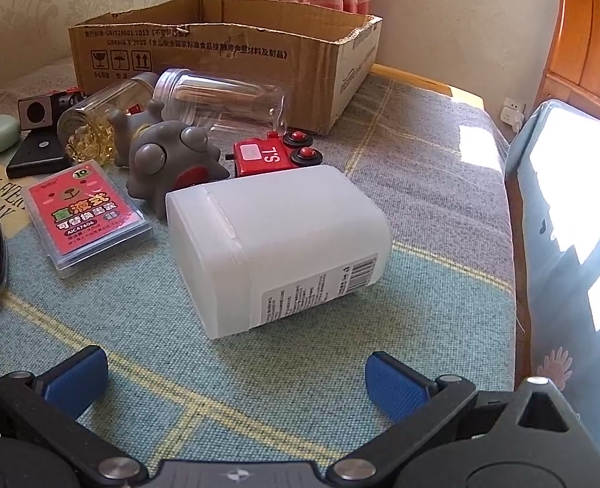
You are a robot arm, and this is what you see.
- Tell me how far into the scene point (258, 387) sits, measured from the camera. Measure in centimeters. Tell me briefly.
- Roughly 14.5 cm.
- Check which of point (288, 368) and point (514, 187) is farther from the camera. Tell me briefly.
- The more distant is point (514, 187).
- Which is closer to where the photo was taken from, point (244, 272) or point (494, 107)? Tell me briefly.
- It's point (244, 272).
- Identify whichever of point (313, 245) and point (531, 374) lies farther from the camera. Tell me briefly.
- Farther: point (531, 374)
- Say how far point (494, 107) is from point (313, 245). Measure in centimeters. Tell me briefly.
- Estimated: 150.2 cm.
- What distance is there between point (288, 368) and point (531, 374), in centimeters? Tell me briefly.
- roughly 70.8 cm
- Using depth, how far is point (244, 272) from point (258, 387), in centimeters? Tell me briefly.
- Around 4.5 cm, point to point.
